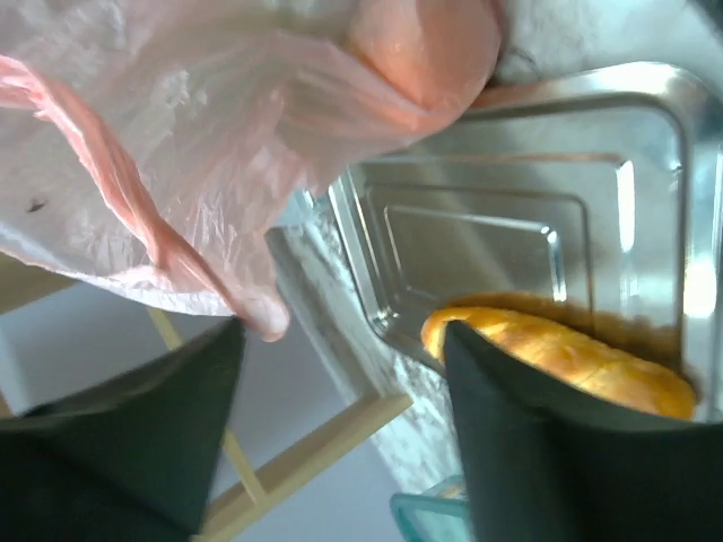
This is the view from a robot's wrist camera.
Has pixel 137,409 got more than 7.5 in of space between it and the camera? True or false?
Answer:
false
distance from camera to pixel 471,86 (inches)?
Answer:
9.5
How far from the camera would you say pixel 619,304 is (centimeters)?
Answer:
25.3
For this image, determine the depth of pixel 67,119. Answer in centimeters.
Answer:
11.9
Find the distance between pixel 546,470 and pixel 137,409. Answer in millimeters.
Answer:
70
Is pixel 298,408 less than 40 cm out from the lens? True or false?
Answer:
false
